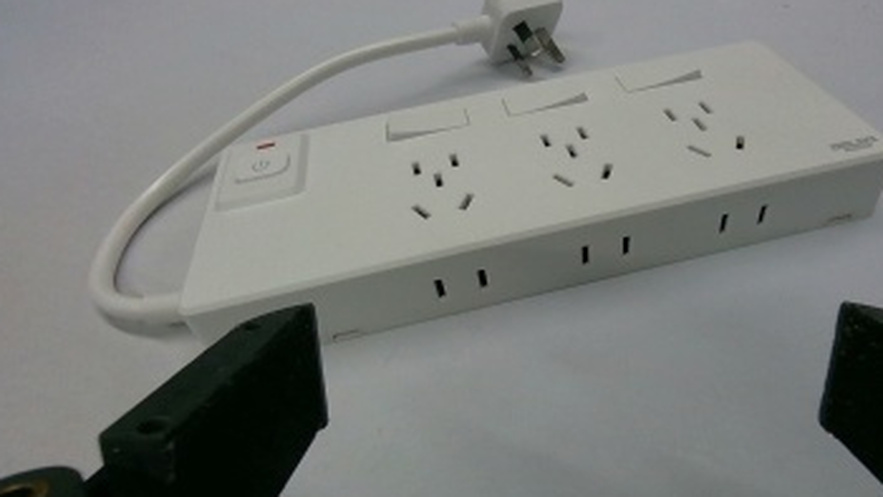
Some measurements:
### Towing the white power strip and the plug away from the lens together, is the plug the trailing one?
no

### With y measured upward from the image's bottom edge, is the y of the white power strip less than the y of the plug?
yes

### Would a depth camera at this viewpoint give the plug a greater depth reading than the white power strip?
yes

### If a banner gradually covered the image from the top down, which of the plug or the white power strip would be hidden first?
the plug

